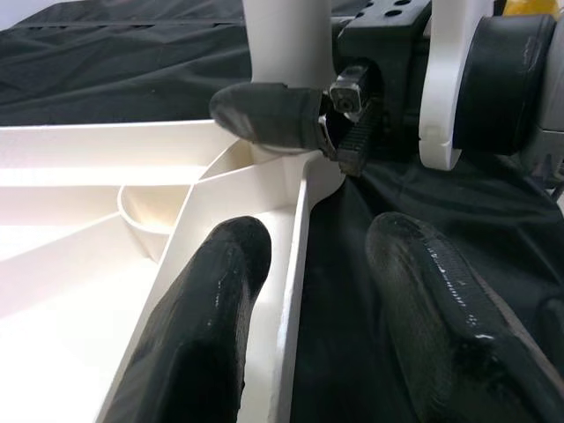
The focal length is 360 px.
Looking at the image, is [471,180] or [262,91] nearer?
[262,91]

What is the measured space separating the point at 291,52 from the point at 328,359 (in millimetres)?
130

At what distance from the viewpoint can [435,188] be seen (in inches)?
8.31

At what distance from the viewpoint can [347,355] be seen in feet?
0.474

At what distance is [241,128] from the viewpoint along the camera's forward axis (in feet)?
0.485

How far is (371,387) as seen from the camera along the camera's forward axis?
135 millimetres

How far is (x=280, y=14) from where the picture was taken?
0.143 m

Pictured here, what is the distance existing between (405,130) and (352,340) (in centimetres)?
8.8

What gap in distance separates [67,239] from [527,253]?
0.227 m

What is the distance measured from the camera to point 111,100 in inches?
13.52

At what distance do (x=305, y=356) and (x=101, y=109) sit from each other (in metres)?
0.304

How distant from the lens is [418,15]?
110mm

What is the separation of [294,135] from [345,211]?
3.33 inches

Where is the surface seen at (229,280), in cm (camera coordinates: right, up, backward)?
(-1.1, -1.4, -6.8)

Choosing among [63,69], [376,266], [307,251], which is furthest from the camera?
[63,69]

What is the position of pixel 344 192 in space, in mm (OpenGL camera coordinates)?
(36, 10, -215)

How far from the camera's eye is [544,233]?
0.595 ft

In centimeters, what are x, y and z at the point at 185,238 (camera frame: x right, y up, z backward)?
(-4.5, -1.3, -16.0)

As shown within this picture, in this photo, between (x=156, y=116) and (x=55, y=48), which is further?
(x=55, y=48)

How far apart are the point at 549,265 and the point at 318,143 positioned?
133 mm

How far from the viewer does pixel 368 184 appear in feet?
0.715

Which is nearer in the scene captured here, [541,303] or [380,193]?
[541,303]

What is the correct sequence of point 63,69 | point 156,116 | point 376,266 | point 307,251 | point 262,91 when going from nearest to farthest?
point 376,266
point 262,91
point 307,251
point 156,116
point 63,69
